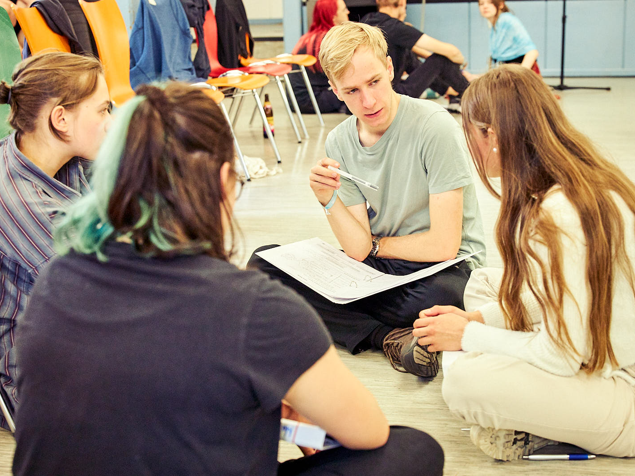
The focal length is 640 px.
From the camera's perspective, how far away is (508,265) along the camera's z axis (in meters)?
1.30

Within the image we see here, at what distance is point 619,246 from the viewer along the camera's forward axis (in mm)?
1163

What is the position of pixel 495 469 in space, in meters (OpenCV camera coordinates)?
(0.38, 0.49, 1.34)

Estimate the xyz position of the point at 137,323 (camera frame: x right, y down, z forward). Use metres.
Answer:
(-0.20, 0.10, 0.73)

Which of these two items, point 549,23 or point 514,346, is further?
point 549,23

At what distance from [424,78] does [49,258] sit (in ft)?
15.6

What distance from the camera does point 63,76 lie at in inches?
58.3

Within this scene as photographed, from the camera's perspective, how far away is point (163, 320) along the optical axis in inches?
28.6

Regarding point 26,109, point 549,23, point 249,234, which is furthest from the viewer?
point 549,23

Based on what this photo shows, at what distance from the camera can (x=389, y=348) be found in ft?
5.92

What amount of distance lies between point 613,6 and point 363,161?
735 centimetres

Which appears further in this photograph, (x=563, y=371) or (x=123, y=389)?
(x=563, y=371)

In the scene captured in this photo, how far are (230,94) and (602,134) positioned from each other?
2741 millimetres

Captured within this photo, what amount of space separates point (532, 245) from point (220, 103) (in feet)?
8.84

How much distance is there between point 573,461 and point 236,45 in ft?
14.4

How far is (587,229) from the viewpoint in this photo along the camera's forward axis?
1143mm

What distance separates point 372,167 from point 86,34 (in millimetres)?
2318

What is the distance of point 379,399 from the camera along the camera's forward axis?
164cm

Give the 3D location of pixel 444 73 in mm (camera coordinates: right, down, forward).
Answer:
(1138, -1479, 5728)

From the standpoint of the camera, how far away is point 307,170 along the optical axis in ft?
13.5

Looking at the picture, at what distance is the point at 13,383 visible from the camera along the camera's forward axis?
61.2 inches

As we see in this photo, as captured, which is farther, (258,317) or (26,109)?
(26,109)

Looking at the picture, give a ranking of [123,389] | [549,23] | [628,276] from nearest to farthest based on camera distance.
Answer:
1. [123,389]
2. [628,276]
3. [549,23]
